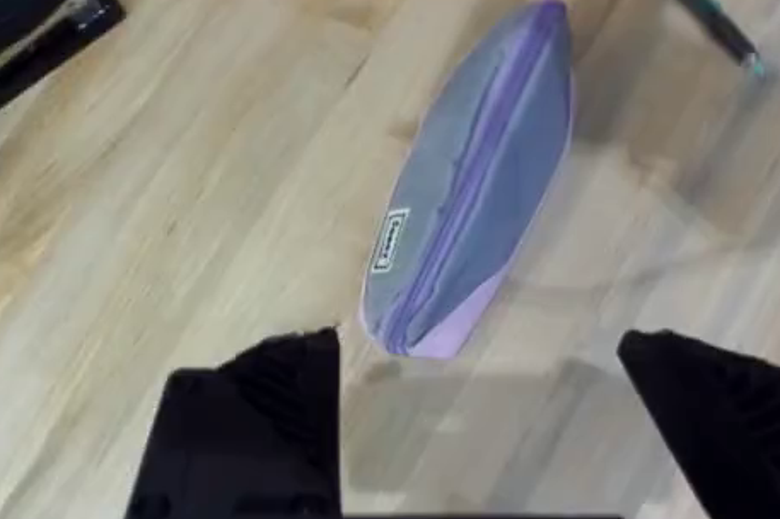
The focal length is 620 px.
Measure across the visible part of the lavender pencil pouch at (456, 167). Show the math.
True span ~ 8.4 cm
Opposite edges: (413, 146), (537, 207)
Apparent span = sqrt((537 - 413)**2 + (207 - 146)**2) = 138 px
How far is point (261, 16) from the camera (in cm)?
48.3
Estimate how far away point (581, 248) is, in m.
0.397
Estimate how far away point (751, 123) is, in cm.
39.3
